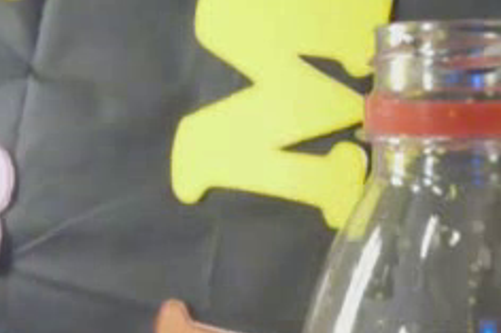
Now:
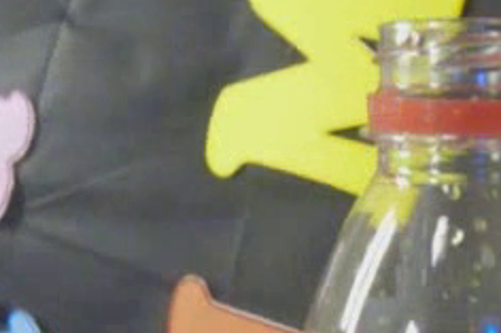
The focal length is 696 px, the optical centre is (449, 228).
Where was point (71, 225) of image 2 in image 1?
[57, 266]
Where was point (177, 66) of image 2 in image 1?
[137, 104]
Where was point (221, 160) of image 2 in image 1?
[187, 187]
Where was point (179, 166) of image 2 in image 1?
[149, 198]
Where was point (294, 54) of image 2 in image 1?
[241, 79]
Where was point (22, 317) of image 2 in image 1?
out of view
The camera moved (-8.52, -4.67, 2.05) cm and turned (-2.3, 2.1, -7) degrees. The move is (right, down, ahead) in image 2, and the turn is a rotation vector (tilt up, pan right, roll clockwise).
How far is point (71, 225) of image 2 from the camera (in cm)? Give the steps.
In image 1: (57, 266)
Lens distortion: too large to triangulate
Depth ≈ 92.8 cm
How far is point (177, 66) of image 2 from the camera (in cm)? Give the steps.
In image 1: (137, 104)
Lens distortion: too large to triangulate
Depth ≈ 87.2 cm
